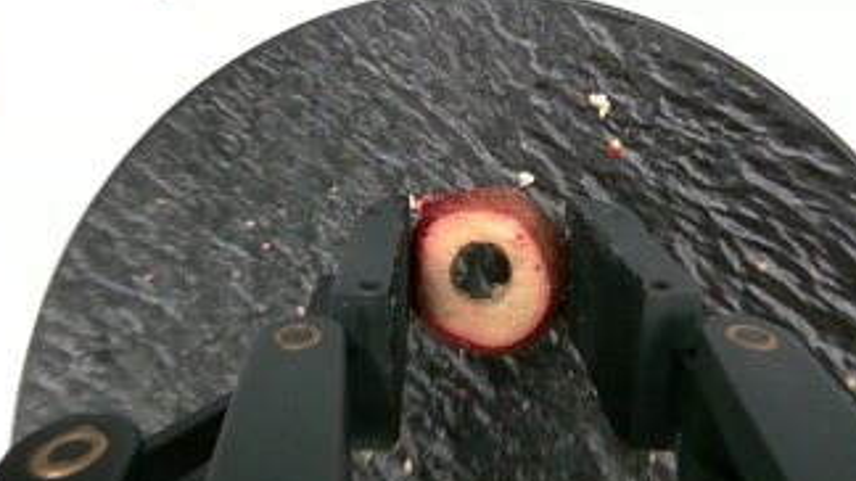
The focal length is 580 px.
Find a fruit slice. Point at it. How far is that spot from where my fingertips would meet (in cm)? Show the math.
Where the fingertips would meet: at (483, 233), depth: about 11.2 cm
Fruit slice: at (511, 249), depth: about 8.5 cm
Ahead = object depth - fingertip depth = 8.5 - 11.2 = -2.7 cm
Right of the fingertips: about 0.2 cm
Down from the fingertips: about 0.1 cm
Distance = sqrt(ahead^2 + right^2 + down^2) = sqrt((-2.7)^2 + 0.2^2 + 0.1^2) = 2.7 cm
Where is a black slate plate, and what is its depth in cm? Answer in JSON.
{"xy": [416, 93], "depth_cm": 13.8}
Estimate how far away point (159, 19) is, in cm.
17.4
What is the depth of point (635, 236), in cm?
8.2
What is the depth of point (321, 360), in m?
0.063
